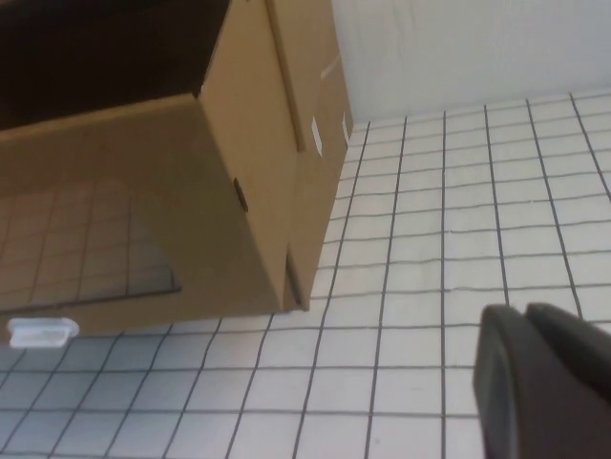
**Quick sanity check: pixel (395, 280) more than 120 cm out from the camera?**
no

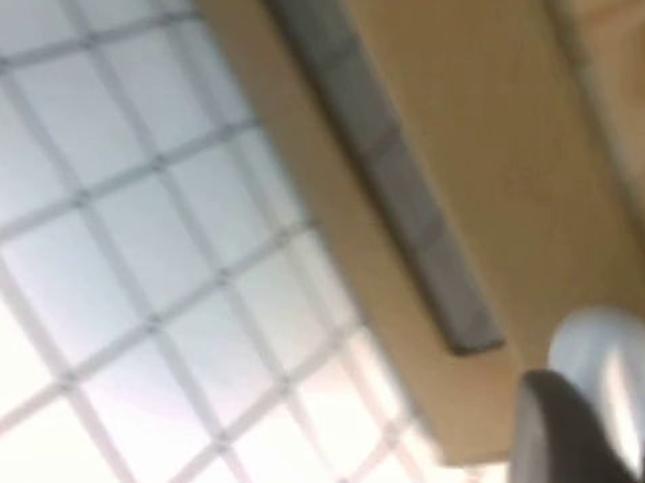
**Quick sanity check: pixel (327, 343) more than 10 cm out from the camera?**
yes

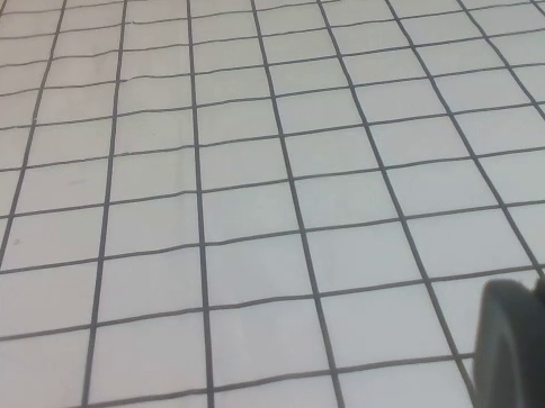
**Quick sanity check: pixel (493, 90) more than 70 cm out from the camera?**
no

